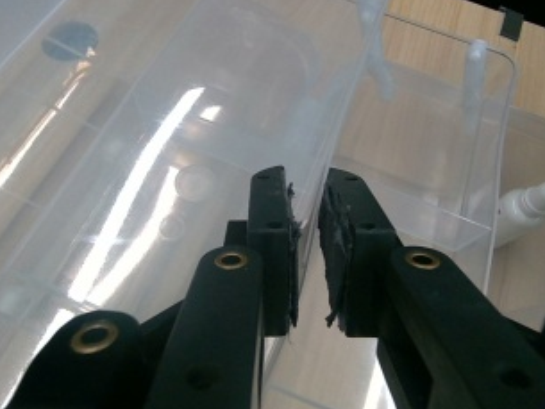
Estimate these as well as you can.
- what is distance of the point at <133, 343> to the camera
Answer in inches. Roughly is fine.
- It's 2 in away.
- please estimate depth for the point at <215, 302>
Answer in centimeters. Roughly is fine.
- About 6 cm from the camera.
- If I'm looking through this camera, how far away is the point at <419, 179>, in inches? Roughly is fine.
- Depth: 13 in.
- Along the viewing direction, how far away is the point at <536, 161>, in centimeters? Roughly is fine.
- Around 35 cm.
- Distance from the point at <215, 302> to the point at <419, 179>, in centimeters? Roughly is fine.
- Somewhere around 30 cm.
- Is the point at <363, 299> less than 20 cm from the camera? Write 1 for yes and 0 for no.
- 1
